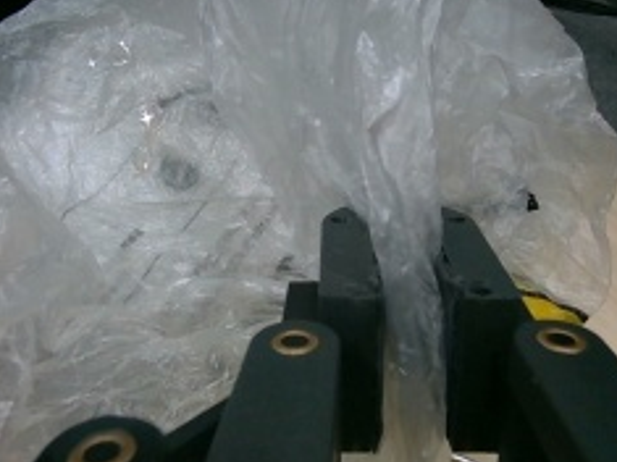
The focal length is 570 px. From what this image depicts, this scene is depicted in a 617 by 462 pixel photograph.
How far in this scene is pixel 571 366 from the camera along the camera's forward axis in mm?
66

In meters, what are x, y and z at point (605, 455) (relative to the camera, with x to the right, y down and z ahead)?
(0.028, 0.021, 0.053)

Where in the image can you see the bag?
[182,161]

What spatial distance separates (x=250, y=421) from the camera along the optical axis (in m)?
0.060

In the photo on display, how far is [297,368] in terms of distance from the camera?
68mm

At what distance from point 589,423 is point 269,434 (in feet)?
0.107

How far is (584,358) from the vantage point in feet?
0.219

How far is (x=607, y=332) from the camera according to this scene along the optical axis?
0.404 metres

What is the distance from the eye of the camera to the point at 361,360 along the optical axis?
0.081m

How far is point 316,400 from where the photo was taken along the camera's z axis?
63mm

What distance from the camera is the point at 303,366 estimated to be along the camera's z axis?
2.70 inches

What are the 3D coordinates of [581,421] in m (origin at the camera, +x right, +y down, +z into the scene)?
(0.028, 0.020, 0.057)
